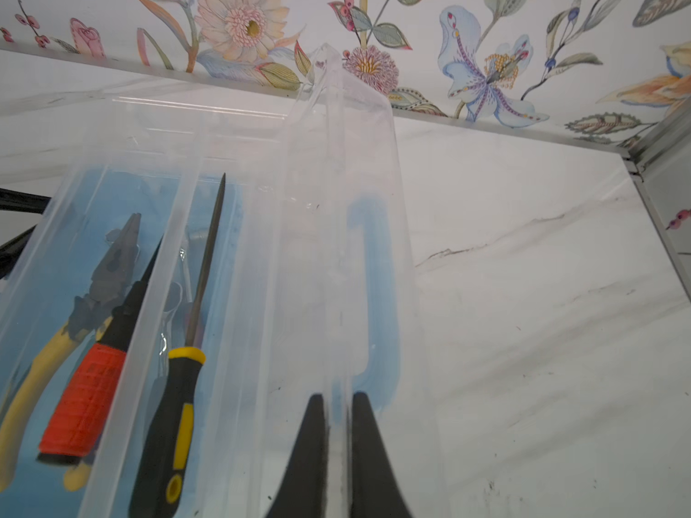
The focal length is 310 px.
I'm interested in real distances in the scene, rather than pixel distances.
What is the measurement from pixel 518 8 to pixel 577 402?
0.424 metres

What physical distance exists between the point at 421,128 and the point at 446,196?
0.121 metres

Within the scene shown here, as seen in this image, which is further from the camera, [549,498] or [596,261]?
[596,261]

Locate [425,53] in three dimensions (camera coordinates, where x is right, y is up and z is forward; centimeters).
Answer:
(11.4, 27.6, 42.8)

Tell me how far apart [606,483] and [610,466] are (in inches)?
0.56

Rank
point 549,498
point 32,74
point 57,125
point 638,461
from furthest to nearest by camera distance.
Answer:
point 32,74 > point 57,125 > point 638,461 > point 549,498

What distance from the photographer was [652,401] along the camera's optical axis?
12.59 inches

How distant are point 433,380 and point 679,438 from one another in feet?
0.762

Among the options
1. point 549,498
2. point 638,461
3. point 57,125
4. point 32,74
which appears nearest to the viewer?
point 549,498

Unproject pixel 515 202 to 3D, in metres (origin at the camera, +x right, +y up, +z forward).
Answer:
(0.226, 0.072, 0.416)

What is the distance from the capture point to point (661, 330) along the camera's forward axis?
14.02 inches

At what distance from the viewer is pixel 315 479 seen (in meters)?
0.066

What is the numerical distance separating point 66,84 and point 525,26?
25.25 inches

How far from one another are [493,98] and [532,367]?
0.372 m

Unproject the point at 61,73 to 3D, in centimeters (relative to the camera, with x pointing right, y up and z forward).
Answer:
(-42.5, 26.0, 42.7)

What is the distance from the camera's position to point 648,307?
0.368 metres

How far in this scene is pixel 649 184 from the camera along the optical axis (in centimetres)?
51.8

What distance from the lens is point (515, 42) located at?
40.6 centimetres

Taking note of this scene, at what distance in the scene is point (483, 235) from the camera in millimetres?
386

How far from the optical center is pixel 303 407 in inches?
10.85

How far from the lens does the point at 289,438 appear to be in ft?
0.868

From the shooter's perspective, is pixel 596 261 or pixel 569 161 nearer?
pixel 596 261

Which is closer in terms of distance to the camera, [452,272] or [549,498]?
[549,498]
